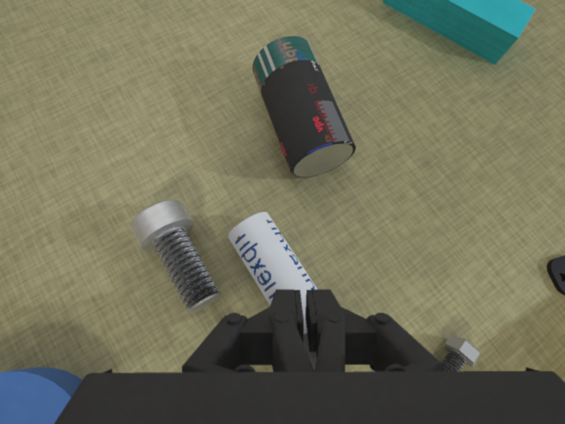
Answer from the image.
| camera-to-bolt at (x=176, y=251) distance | 0.153m. |
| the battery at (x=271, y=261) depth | 0.151m. |
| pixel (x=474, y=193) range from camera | 0.190m. |
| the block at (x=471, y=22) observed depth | 0.207m. |
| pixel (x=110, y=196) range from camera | 0.178m. |
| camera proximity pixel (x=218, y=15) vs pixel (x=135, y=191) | Pixel (x=135, y=191). |
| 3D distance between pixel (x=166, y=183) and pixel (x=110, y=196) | 0.027m. |
